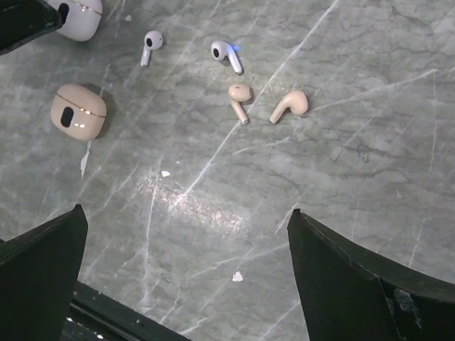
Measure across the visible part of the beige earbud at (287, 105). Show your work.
Actual size ≈ 2.4 cm
Edges: (275, 110), (307, 99)
Size in pixels = √((307 − 275)² + (110 − 99)²) = 34 px
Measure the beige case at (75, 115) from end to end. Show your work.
Actual size ≈ 4.3 cm
Edges: (67, 133), (89, 90)
Size in pixels = √((89 − 67)² + (133 − 90)²) = 48 px
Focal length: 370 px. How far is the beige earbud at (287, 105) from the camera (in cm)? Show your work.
Depth = focal length × actual size / size in pixels = 370 × 2.4 / 34 = 26.1 cm
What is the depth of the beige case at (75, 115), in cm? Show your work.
Depth = focal length × actual size / size in pixels = 370 × 4.3 / 48 = 33.1 cm
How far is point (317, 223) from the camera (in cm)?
12.6
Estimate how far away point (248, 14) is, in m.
0.29
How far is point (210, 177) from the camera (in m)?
0.31
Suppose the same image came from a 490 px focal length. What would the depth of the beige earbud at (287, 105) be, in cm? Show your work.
Depth = focal length × actual size / size in pixels = 490 × 2.4 / 34 = 34.6 cm
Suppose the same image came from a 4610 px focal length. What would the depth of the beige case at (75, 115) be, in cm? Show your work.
Depth = focal length × actual size / size in pixels = 4610 × 4.3 / 48 = 413.0 cm
